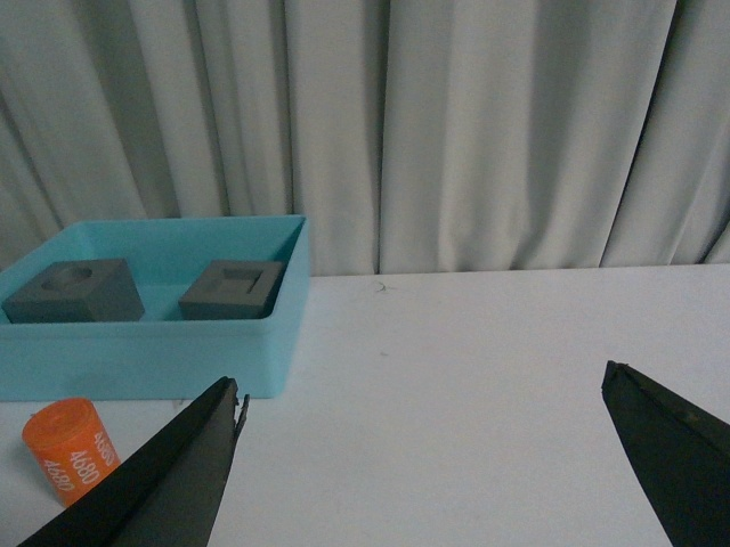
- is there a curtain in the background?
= Yes, a pale grey curtain hangs across the background.
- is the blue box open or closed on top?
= The blue box is open on top.
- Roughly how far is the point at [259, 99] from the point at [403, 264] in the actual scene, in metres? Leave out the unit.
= 0.287
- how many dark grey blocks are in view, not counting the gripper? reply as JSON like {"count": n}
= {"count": 2}
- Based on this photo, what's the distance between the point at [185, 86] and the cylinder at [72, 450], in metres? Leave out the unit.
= 0.395
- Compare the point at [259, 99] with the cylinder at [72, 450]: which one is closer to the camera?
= cylinder at [72, 450]
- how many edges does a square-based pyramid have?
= A square-based pyramid has eight edges.
